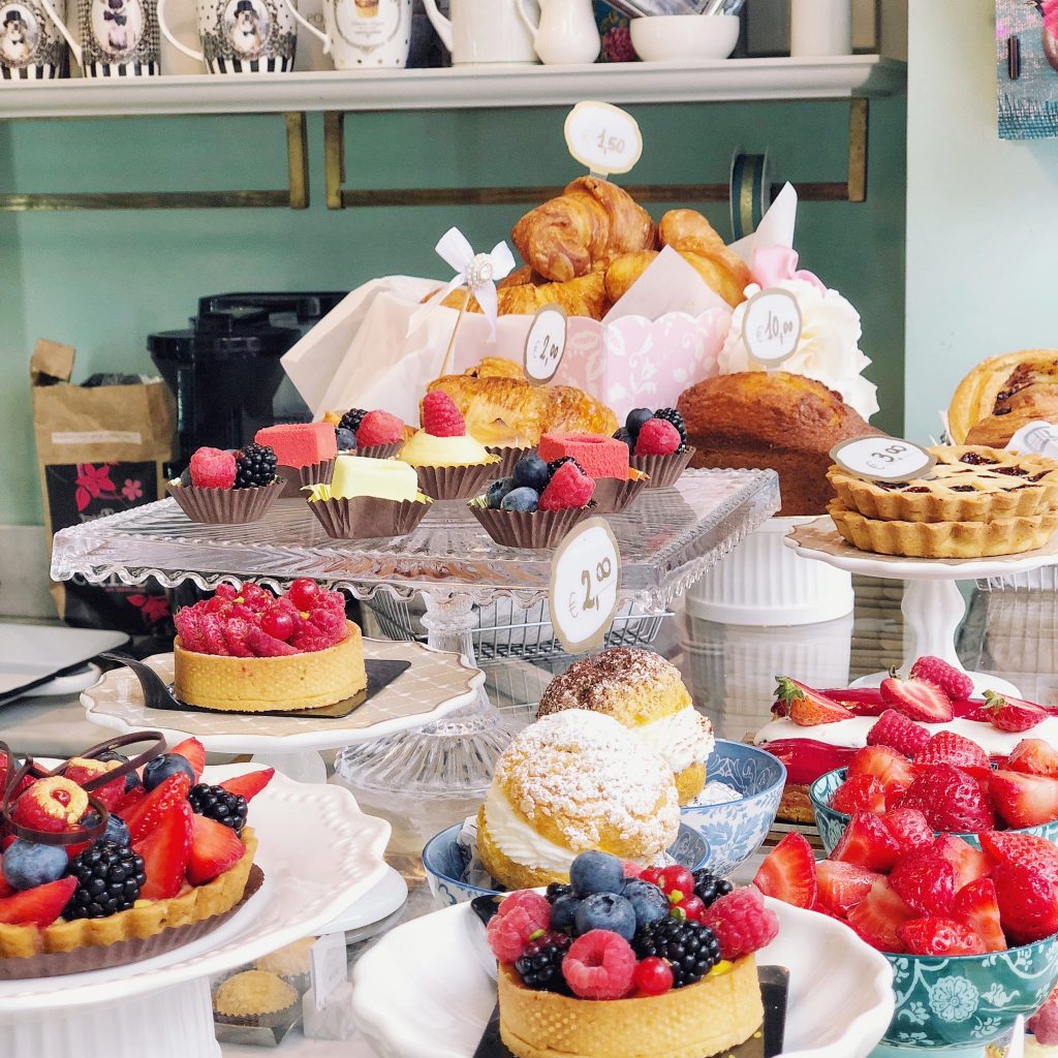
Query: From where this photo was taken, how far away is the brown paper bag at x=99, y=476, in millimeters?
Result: 1869mm
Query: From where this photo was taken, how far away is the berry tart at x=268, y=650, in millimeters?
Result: 970mm
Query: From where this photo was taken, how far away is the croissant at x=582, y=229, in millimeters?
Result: 1536mm
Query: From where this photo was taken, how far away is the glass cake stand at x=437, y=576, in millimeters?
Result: 999mm
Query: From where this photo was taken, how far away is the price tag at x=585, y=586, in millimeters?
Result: 951mm
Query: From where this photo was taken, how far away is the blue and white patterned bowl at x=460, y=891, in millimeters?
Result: 826mm
